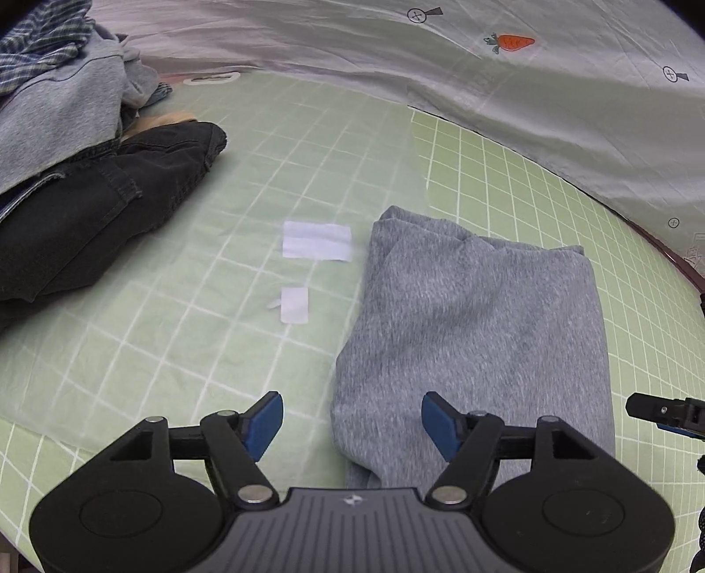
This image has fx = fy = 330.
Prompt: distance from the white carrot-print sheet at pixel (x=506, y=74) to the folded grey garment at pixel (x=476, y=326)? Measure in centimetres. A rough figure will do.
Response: 45 centimetres.

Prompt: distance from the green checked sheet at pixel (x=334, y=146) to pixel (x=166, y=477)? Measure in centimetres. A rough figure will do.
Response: 39 centimetres.

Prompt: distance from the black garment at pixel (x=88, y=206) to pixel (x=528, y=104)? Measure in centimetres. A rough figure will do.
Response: 61 centimetres.

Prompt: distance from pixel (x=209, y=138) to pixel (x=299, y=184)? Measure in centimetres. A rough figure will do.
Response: 11 centimetres.

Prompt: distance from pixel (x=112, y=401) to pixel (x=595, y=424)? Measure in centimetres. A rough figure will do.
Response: 35 centimetres.

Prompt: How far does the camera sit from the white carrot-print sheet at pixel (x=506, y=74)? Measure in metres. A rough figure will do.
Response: 0.37 metres.

